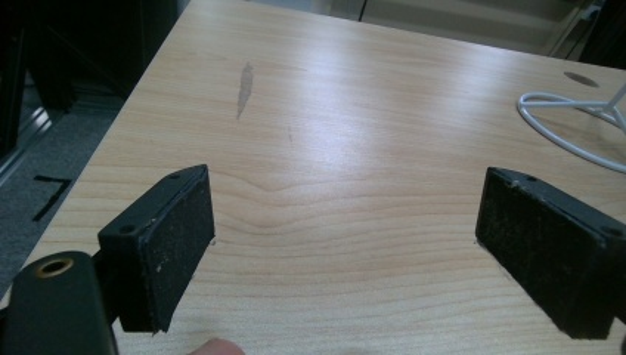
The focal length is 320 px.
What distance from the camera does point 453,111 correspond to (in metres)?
0.29

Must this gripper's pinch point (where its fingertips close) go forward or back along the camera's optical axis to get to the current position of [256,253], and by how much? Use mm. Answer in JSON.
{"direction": "forward", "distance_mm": 26}

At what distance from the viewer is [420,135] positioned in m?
0.24

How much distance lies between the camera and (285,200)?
0.17 metres

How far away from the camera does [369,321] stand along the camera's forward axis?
0.13 m

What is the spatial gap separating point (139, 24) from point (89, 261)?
124.3 centimetres

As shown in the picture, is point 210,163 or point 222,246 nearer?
point 222,246

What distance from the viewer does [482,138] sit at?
26.1 cm

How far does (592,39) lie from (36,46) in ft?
6.04

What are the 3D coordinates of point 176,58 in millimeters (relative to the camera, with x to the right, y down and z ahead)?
(-111, -97, 260)

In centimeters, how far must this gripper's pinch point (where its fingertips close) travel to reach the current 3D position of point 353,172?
8.3

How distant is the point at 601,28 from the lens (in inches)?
41.36

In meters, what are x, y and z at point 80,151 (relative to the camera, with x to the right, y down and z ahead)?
(-0.775, -0.087, 1.059)

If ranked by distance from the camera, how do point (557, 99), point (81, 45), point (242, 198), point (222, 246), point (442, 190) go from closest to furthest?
point (222, 246) < point (242, 198) < point (442, 190) < point (557, 99) < point (81, 45)

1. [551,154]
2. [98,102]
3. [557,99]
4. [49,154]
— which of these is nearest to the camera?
[551,154]

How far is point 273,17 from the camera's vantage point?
1.276 feet

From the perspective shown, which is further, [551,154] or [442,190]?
[551,154]

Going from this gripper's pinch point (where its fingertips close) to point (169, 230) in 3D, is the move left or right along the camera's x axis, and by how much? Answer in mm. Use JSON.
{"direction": "left", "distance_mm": 44}

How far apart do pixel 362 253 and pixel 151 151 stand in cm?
12.4

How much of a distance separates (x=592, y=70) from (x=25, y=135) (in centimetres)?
151.5

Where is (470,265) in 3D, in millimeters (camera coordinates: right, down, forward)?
(78, 43, 158)

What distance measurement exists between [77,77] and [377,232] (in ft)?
4.74

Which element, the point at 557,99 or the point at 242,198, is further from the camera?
the point at 557,99

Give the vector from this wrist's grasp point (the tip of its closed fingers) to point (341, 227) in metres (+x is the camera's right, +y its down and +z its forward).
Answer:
(0.005, 0.017, 0.047)

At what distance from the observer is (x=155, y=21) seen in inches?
42.72

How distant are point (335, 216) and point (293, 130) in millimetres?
76

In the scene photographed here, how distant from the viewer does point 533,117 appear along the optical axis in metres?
0.32
